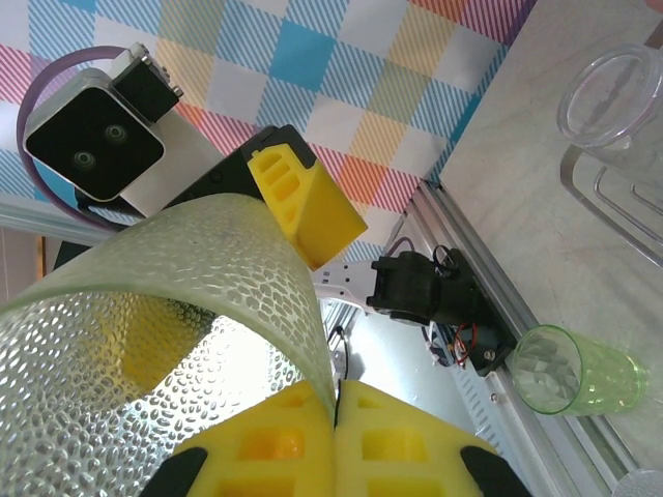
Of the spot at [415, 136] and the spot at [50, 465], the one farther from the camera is the spot at [415, 136].
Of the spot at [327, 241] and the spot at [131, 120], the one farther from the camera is the spot at [131, 120].
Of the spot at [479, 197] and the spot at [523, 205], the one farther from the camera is the spot at [479, 197].
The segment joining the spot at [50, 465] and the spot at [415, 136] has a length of 734 mm.
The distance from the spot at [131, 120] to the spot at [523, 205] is 480 mm.
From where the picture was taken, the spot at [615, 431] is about 348 mm away.
